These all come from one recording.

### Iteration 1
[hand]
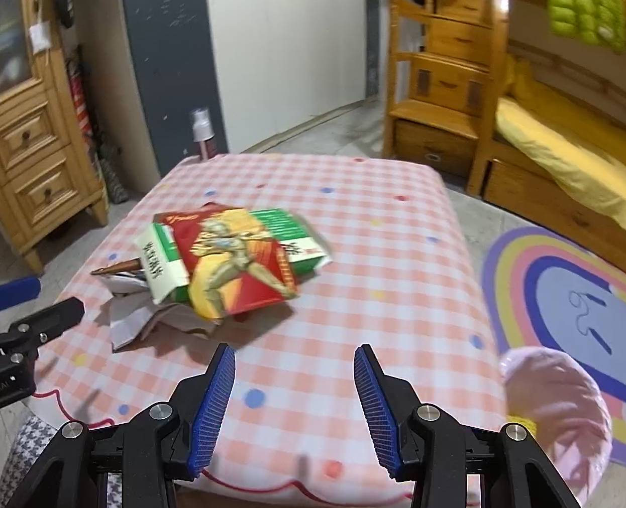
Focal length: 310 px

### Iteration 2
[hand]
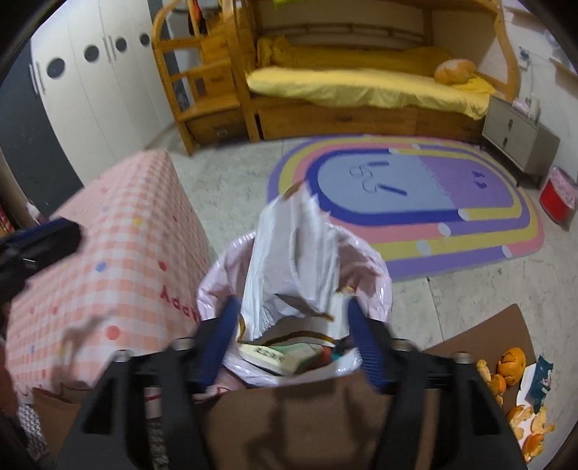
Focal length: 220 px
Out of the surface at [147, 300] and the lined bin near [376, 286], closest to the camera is the surface at [147, 300].
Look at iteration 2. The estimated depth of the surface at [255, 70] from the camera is one hundred sixteen centimetres.
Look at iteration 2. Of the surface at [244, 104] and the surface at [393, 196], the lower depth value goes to the surface at [393, 196].
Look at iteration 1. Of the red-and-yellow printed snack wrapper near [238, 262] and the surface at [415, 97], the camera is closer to the red-and-yellow printed snack wrapper near [238, 262].
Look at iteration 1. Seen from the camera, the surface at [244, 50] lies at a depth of one hundred twenty centimetres.
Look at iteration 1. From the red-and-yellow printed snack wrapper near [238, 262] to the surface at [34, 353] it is fifteen centimetres.
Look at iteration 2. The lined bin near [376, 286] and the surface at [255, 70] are one hundred fifty-seven centimetres apart.
